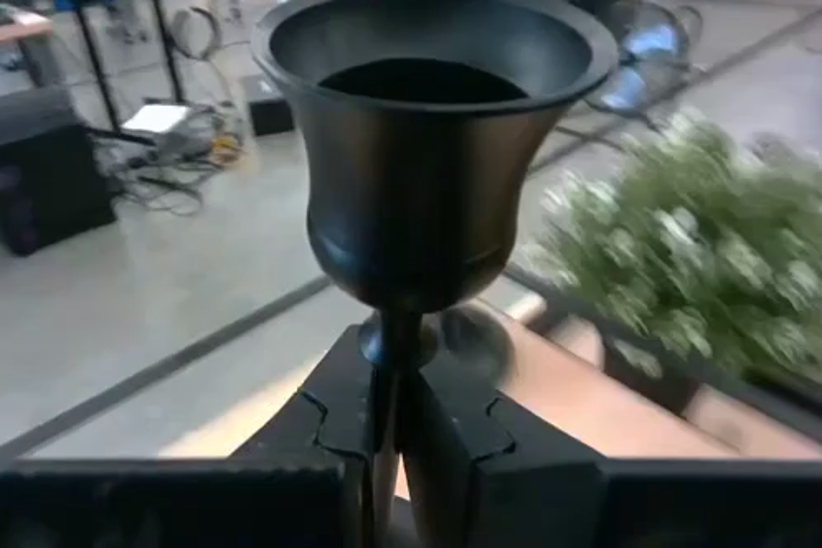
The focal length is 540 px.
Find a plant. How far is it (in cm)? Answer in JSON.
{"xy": [702, 245], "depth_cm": 28.0}
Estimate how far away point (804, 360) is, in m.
0.261
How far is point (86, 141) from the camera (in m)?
2.211
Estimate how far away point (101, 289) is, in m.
2.034
